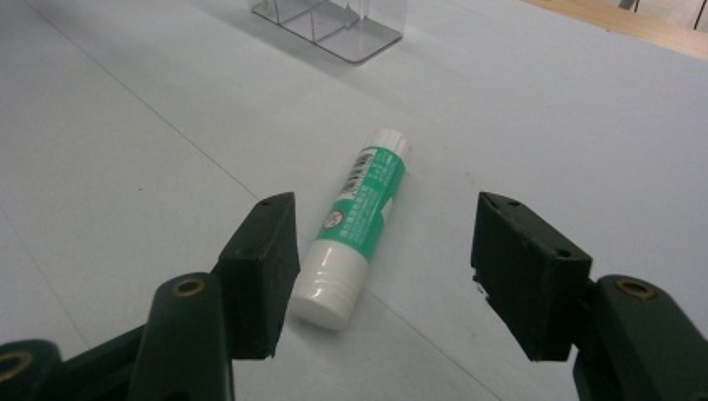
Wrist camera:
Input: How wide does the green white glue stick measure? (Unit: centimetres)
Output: 2 cm
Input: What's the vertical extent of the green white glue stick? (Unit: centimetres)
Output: 3 cm
